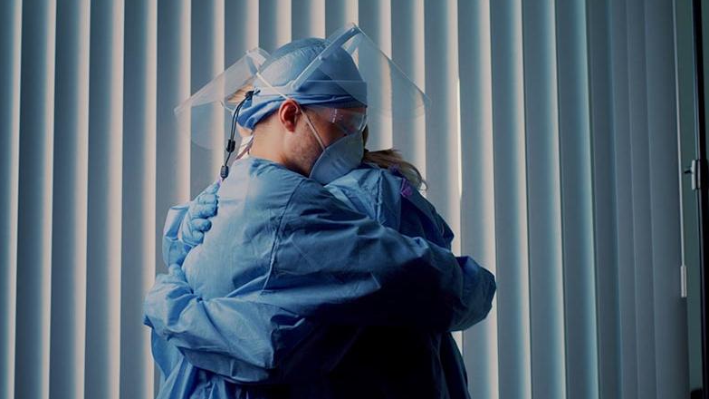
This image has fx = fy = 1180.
Q1. Tell me how wide the white surgical mask is.
A1. I'd put it at 0.13 m.

